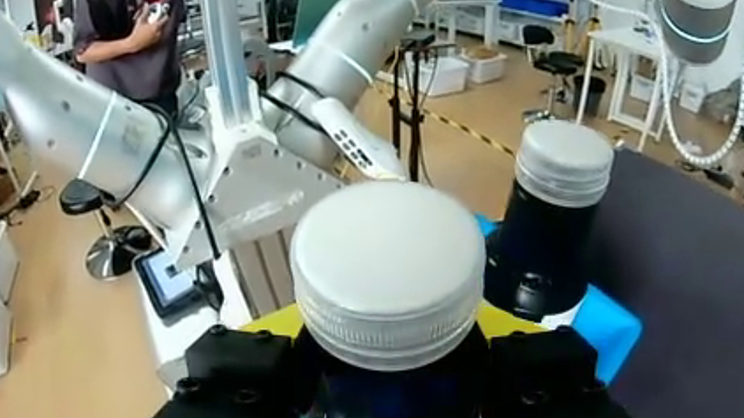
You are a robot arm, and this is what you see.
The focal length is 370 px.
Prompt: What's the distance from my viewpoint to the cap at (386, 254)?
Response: The camera is 7.5 centimetres from the cap at (386, 254).

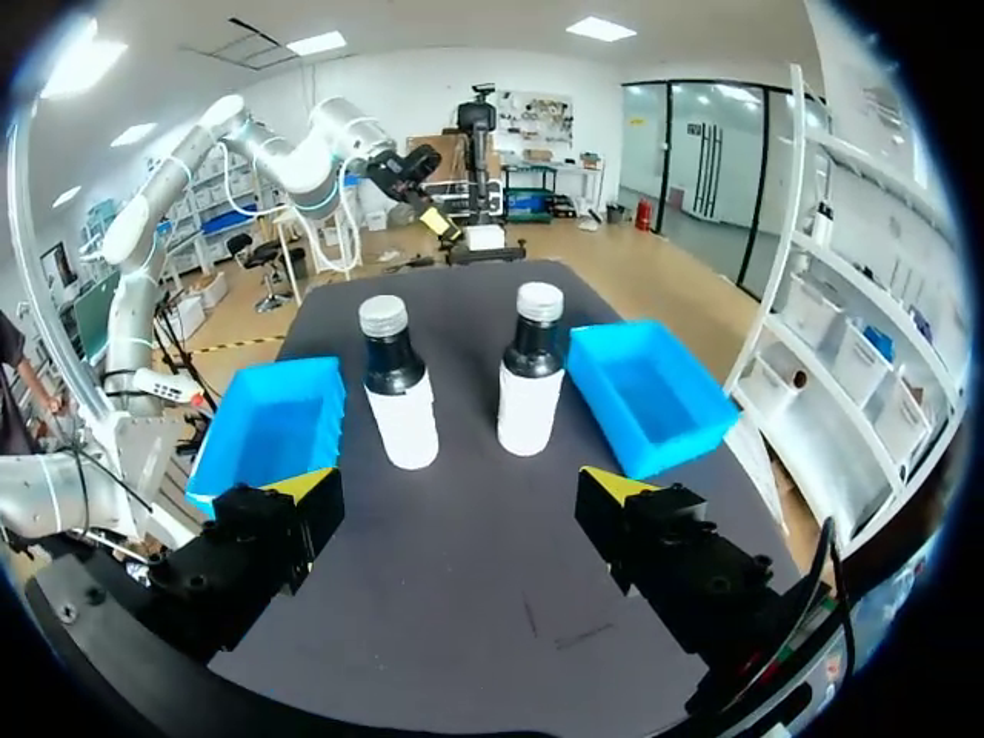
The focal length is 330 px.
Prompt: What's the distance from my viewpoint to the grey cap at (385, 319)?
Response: The camera is 25.4 centimetres from the grey cap at (385, 319).

